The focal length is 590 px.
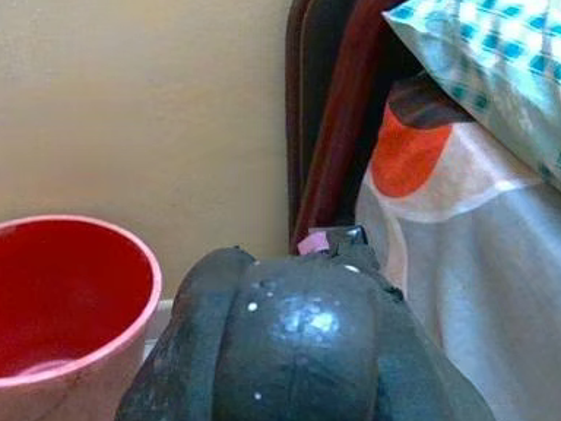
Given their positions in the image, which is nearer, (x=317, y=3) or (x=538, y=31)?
(x=538, y=31)

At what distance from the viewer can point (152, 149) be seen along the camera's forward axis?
31.01 inches

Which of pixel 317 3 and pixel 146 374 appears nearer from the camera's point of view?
pixel 146 374

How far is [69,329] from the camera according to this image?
2.836 feet

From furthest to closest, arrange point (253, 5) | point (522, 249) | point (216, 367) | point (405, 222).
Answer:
point (253, 5), point (405, 222), point (522, 249), point (216, 367)

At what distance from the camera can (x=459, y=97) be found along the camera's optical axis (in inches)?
21.85

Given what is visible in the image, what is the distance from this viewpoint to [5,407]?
0.62 meters

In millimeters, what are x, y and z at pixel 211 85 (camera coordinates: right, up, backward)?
(-87, 156, -749)

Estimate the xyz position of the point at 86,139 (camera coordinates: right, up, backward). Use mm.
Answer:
(-248, 91, -754)

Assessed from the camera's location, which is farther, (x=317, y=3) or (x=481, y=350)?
(x=317, y=3)

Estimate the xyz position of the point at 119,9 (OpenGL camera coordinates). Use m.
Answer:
(-0.181, 0.225, -0.666)

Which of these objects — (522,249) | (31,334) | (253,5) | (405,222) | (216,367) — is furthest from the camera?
(31,334)

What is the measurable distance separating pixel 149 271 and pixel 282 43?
33.0 centimetres

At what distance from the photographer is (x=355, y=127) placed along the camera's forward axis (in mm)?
687

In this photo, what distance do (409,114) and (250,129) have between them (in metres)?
0.26

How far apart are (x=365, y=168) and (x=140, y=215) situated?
13.05 inches

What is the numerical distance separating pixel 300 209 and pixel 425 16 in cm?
31.3

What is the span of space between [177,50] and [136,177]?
0.19 meters

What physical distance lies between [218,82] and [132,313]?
333mm

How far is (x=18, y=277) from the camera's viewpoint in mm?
791

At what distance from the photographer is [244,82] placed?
76.0 centimetres

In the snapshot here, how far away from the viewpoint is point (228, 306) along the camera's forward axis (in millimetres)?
68

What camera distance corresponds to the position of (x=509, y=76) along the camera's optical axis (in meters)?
0.48
